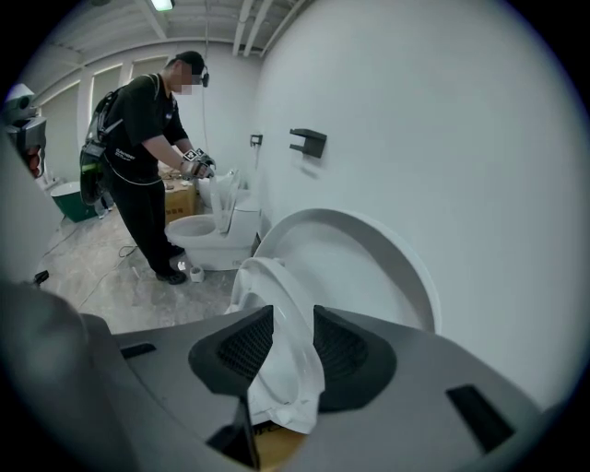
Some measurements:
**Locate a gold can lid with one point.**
gold can lid not visible

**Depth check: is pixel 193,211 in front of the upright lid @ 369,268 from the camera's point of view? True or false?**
false

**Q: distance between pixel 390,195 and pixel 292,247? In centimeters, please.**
27.5

